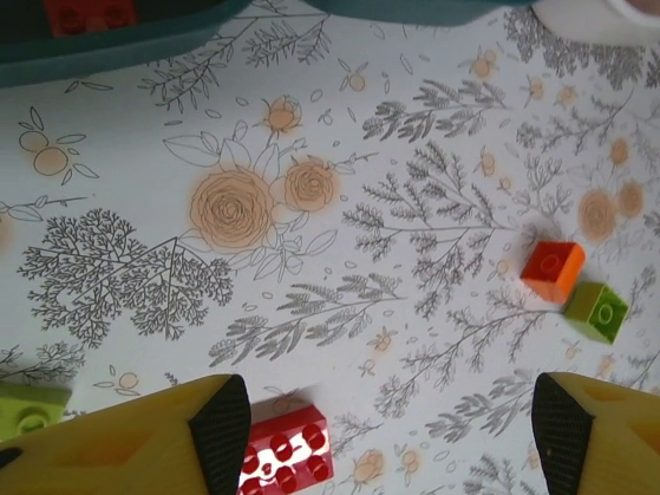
How far away along the pointing direction is the orange brick at pixel column 551, row 268 from the gripper fingertips?
A) 18.2 centimeters B) 39.3 centimeters C) 84.9 centimeters D) 8.4 centimeters
Answer:
A)
Looking at the image, does the red brick at pixel column 285, row 458 sit to the right of the end effector?
A) Yes B) No
Answer:
B)
Give the lateral move that would center the gripper on the orange brick at pixel column 551, row 268.
A) right by 10.6 centimeters B) left by 10.6 centimeters
Answer:
A)
How big is the sideways gap from the hand to the green brick at pixel column 596, row 312, and which way?
A) right by 14.4 centimeters B) left by 14.4 centimeters
Answer:
A)
How far ahead of the fingertips, in the direction they point, is the red brick at pixel column 285, row 458?
A) 5.4 centimeters B) 11.2 centimeters C) 16.2 centimeters D) 7.8 centimeters
Answer:
D)
How far does the TCP still need to travel forward to reach the level of the green brick at pixel column 596, row 312?
A) 18.6 centimeters B) 32.3 centimeters
Answer:
A)
